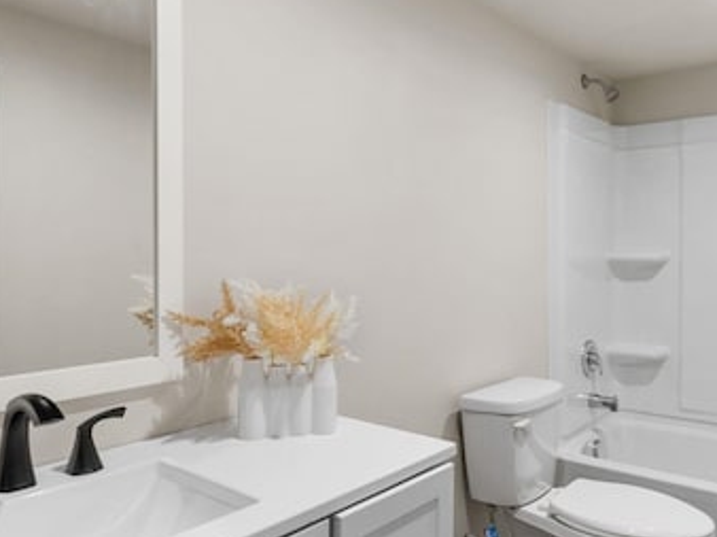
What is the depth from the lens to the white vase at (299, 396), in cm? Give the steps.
Edge pixels: (300, 365), (298, 436)
Real span across the line of sight ≈ 15.9 cm
Span in pixels = √((300 − 298)² + (436 − 365)²) = 71 px
Focal length ≈ 630 px
Distance from the camera = focal length × real span ÷ span in pixels = 630 × 15.9 ÷ 71 = 141.1 cm
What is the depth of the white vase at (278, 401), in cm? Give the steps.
Edge pixels: (277, 365), (277, 438)
Real span across the line of sight ≈ 16.5 cm
Span in pixels = 438 − 365 = 73 px
Distance from the camera = focal length × real span ÷ span in pixels = 630 × 16.5 ÷ 73 = 142.4 cm
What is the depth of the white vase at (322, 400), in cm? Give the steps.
Edge pixels: (325, 358), (325, 434)
Real span across the line of sight ≈ 17.6 cm
Span in pixels = 434 − 358 = 76 px
Distance from the camera = focal length × real span ÷ span in pixels = 630 × 17.6 ÷ 76 = 145.9 cm
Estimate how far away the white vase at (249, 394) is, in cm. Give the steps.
Edge pixels: (251, 358), (251, 439)
Real span across the line of sight ≈ 17.9 cm
Span in pixels = 439 − 358 = 81 px
Distance from the camera = focal length × real span ÷ span in pixels = 630 × 17.9 ÷ 81 = 139.2 cm
